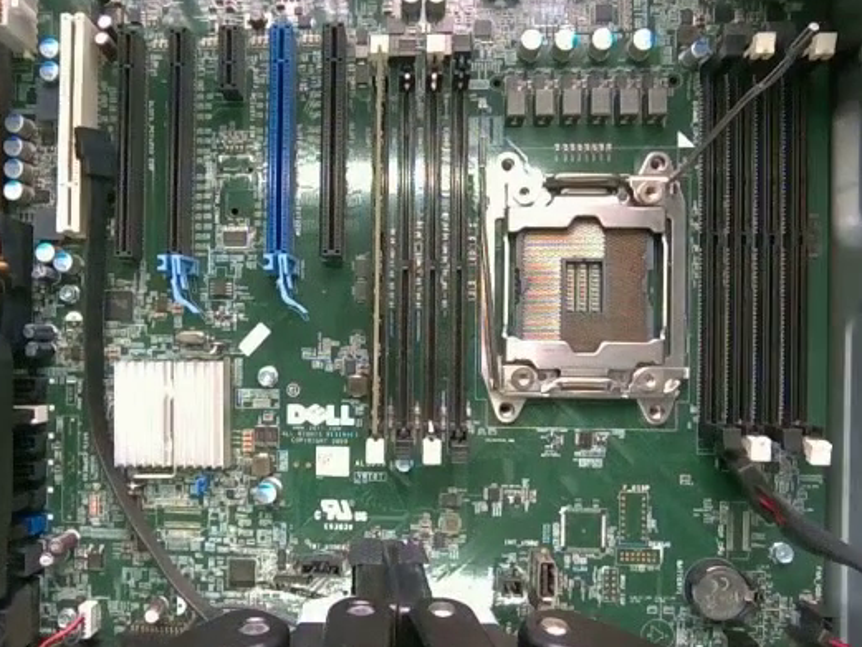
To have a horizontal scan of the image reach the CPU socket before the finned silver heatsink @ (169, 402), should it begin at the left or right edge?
right
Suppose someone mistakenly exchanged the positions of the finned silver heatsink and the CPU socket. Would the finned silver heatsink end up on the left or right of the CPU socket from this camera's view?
right
